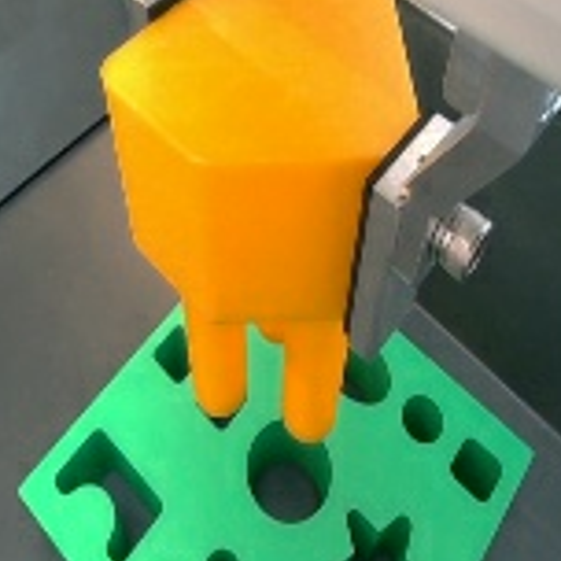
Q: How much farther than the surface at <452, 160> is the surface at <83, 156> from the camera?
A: 423 mm
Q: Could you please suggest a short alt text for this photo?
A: A robot gripper holds a pronged object above a board with cut-out holes.
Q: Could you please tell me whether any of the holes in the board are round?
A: Yes, some of the holes in the board are round.
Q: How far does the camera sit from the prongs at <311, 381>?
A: 181 mm
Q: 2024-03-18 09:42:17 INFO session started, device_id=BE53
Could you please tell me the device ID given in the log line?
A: BE53
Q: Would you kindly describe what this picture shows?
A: A metal gripper is holding an orange block with rounded prongs pointing down over a green board that has holes of various shapes, all set against a dark grey surface.
